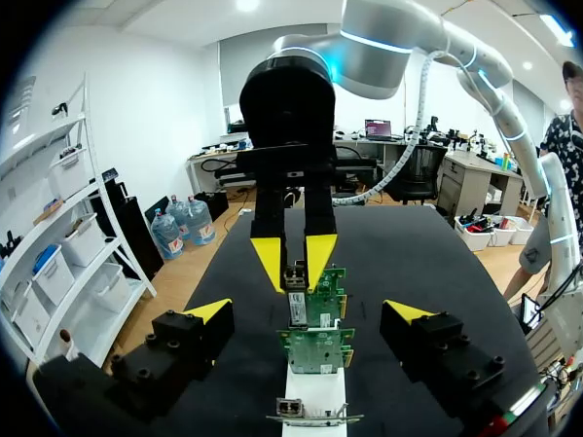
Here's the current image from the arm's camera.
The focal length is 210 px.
closer: the spot at (202,222) or the cards seen at (316,344) ... cards seen at (316,344)
camera-nearest of the spot at (409,385) and the spot at (203,180) ... spot at (409,385)
camera distance the spot at (188,174) minus the spot at (161,254) (centimeters) ... 83
Distance (the spot at (161,254), the cards seen at (316,344)) (centimeters) ... 210
viewer distance to the spot at (397,136) (centimeters) ... 233
d(the spot at (164,267), the spot at (203,180)) (centimeters) ... 166
distance from camera to the spot at (164,267) (centimeters) ... 165
